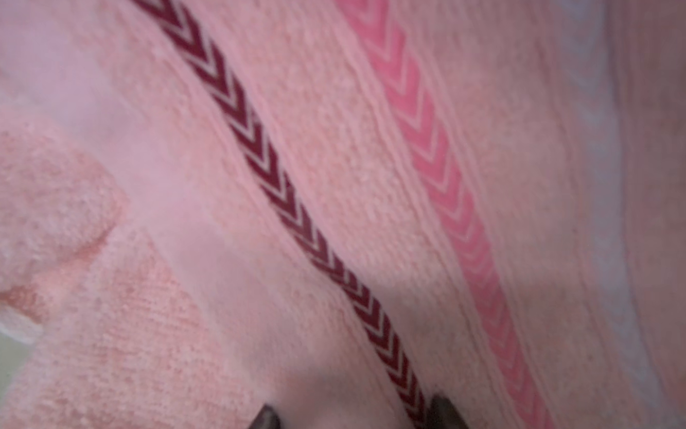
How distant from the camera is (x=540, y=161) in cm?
7.7

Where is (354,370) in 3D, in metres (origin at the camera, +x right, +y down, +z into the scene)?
(0.003, 0.040, 0.093)

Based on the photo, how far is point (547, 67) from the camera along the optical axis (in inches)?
2.74

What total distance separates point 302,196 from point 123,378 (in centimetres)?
6.9

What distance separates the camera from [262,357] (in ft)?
0.304

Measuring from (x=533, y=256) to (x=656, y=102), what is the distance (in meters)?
0.040

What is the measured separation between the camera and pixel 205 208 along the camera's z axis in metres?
0.082

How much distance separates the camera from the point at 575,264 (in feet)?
0.280

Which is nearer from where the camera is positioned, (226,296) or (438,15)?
(438,15)

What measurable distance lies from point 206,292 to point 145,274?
0.016 m

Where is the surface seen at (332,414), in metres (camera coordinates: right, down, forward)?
(-0.003, 0.052, 0.094)

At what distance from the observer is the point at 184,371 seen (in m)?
0.096

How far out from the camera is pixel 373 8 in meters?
0.065

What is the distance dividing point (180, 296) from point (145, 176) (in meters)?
0.032

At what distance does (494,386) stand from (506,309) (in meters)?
0.021

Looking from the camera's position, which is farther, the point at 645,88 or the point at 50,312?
the point at 50,312

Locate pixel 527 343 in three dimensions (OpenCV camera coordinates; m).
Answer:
(0.049, 0.032, 0.089)

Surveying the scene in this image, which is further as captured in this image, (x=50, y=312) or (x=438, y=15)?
(x=50, y=312)

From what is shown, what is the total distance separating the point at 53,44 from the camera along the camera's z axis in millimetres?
69

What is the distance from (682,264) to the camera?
0.271ft

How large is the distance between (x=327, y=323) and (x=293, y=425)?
30mm
